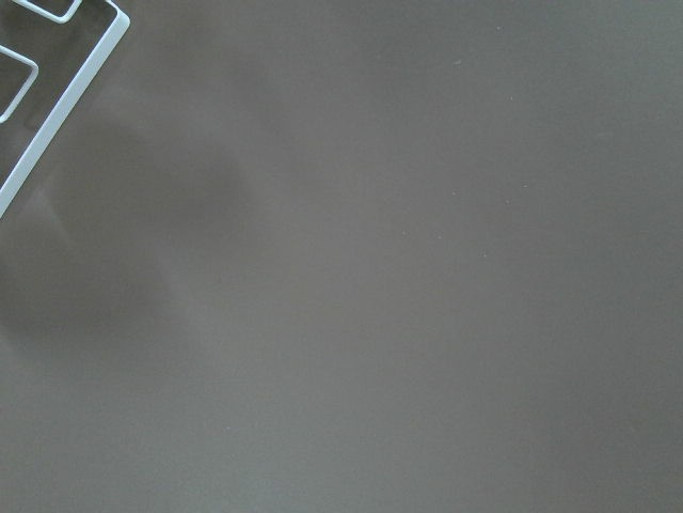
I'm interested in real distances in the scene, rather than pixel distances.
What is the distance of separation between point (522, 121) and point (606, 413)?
192 millimetres

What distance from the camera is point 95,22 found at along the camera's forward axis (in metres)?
0.300

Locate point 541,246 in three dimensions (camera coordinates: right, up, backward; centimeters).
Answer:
(12.4, 0.8, -30.9)

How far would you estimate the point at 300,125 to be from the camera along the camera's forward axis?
30.5 cm

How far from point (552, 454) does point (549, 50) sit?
0.829 ft

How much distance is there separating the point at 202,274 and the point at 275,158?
0.281 ft

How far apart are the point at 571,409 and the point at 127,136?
327mm

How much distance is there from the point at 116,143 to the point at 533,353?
291mm

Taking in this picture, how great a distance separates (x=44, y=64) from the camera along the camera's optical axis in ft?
0.991

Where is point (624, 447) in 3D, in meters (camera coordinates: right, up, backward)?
(0.181, -0.120, -0.317)

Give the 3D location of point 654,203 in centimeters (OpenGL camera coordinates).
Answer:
(19.4, 3.5, -30.7)

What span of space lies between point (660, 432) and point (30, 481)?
0.408 m

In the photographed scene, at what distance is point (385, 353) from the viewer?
31.4 centimetres

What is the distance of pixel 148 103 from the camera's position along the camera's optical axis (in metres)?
0.305

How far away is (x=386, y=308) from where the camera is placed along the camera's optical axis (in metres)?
0.312

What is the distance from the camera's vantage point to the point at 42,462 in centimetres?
32.1

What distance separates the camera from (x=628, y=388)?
1.033 feet

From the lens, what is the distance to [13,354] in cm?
31.6
